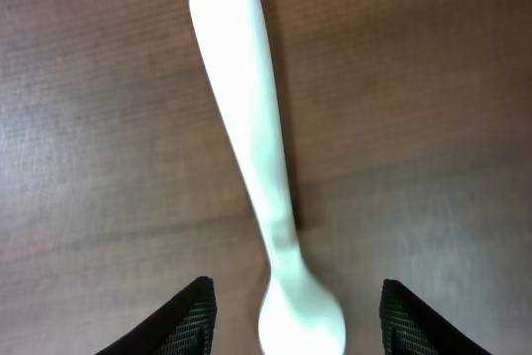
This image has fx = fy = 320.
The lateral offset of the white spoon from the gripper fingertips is 2 millimetres right.
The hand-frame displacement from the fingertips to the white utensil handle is 22 millimetres left, 73 millimetres up and 38 millimetres forward.
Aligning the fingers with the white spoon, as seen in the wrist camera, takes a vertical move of 30 millimetres down.
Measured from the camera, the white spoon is 122 millimetres away.
